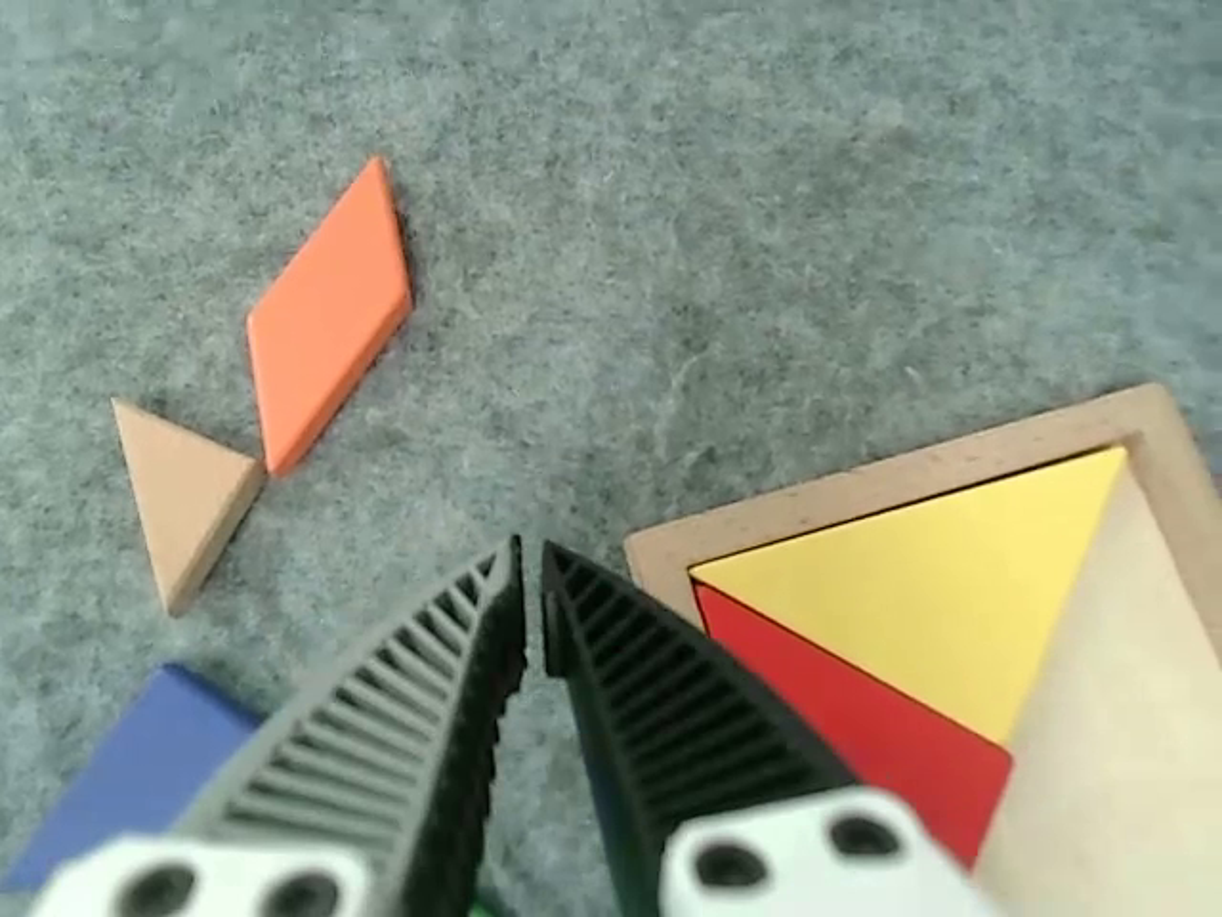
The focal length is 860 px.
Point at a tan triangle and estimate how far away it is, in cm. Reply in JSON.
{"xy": [182, 497], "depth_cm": 17.0}
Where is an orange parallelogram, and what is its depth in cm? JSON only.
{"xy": [329, 318], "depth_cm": 18.0}
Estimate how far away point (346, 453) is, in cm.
17.8
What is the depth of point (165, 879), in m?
0.072
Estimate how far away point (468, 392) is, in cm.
18.1
